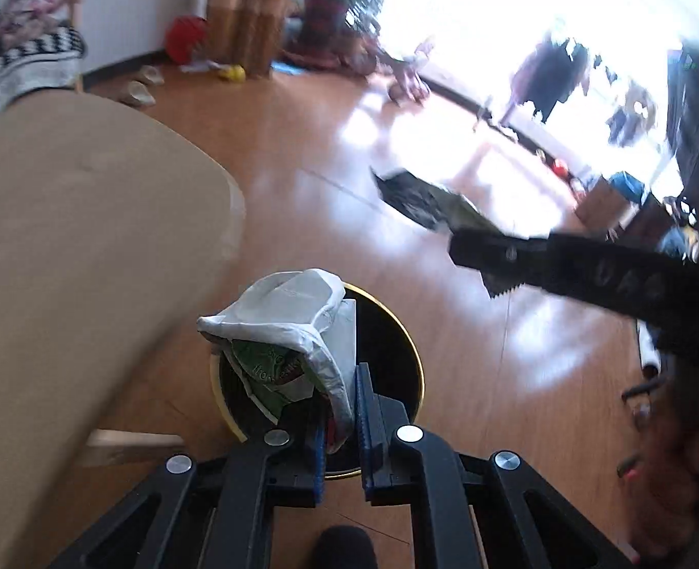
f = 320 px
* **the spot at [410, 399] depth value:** 35.6 cm
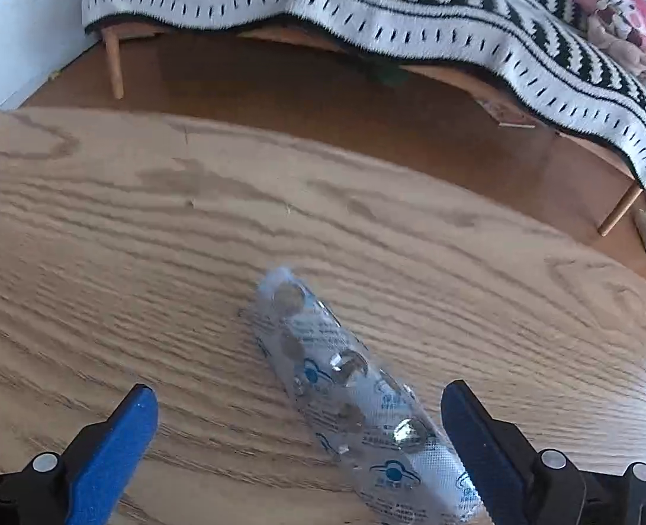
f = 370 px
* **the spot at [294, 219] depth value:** 17.8 cm
